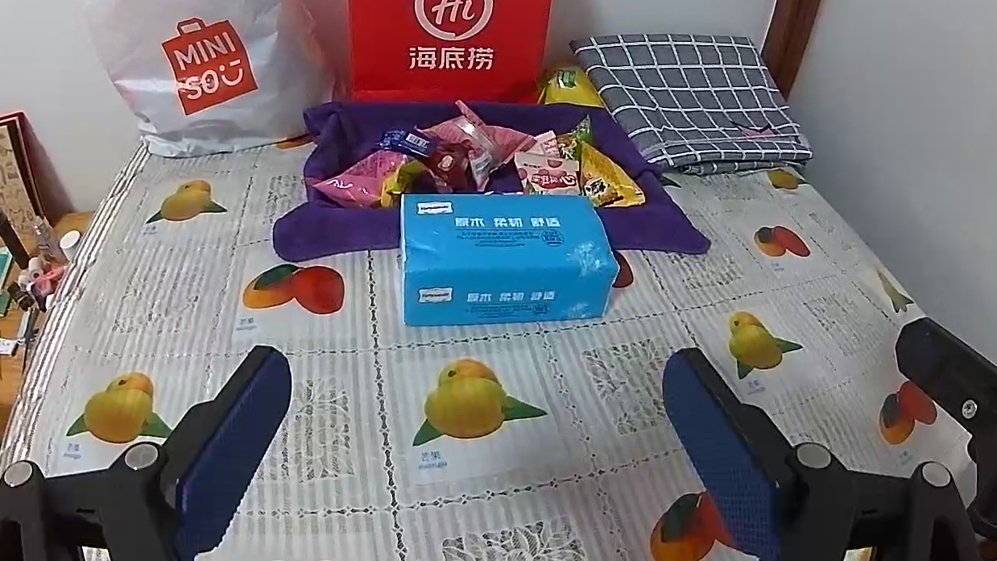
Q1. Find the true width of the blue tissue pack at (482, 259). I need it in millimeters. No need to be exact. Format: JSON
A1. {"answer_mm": 99}

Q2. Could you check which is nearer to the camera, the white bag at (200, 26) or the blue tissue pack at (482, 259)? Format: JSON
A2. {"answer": "blue tissue pack"}

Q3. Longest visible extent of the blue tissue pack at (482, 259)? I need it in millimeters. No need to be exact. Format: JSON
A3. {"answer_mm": 153}

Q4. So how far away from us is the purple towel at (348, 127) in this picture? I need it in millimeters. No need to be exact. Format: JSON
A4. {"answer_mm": 542}

